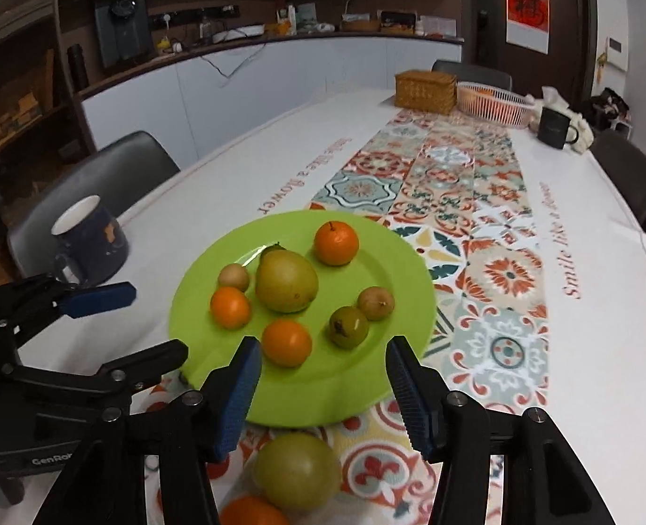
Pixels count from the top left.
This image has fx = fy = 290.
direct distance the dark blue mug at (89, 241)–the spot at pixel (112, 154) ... 0.282 meters
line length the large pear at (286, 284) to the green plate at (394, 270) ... 0.096 meters
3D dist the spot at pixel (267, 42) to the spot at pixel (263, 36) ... 0.041 meters
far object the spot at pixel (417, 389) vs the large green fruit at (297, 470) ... The large green fruit at (297, 470)
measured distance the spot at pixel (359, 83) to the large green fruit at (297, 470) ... 2.020 meters
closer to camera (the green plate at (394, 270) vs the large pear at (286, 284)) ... The large pear
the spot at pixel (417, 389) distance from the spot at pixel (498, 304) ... 0.191 meters
